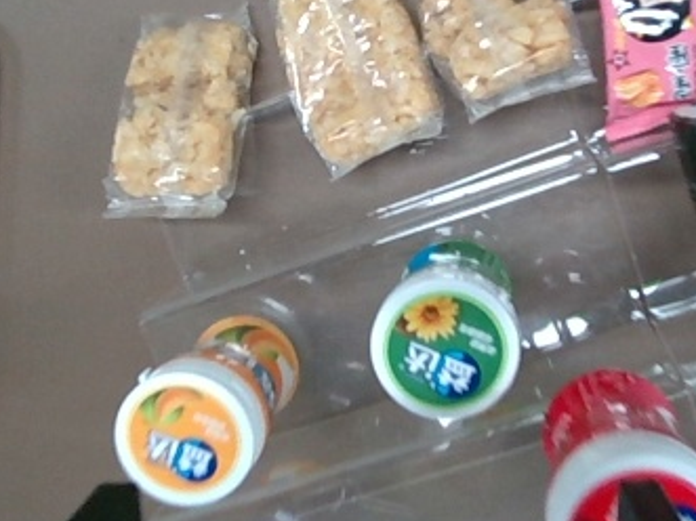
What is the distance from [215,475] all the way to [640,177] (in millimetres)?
266

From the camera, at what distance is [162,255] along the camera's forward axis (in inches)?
19.24

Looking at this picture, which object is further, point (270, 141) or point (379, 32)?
point (270, 141)

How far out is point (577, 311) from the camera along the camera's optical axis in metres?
0.447

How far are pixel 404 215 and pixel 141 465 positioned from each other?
200 mm

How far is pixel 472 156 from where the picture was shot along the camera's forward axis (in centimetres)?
44.1

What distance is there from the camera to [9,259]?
0.509 metres

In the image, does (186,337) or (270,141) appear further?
(186,337)

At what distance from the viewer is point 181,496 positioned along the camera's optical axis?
0.325 m

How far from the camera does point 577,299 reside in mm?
445

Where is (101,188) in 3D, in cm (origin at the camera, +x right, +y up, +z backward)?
(-14.2, 4.3, -48.9)

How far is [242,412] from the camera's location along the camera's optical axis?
12.36 inches

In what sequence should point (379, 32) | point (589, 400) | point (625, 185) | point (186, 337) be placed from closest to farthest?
point (589, 400) → point (379, 32) → point (625, 185) → point (186, 337)

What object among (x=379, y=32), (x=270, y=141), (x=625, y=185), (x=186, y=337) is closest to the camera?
(x=379, y=32)

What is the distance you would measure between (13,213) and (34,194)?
18 mm

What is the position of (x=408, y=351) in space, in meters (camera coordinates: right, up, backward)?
(0.023, -0.033, -0.296)

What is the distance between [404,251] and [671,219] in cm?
14.9

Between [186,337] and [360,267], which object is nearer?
[360,267]

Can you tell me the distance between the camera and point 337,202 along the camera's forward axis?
0.462 metres

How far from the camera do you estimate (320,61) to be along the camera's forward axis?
1.369ft

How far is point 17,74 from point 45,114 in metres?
0.028

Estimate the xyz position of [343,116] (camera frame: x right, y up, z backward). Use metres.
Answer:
(-0.002, 0.073, -0.410)

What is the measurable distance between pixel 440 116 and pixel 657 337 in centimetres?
17.7
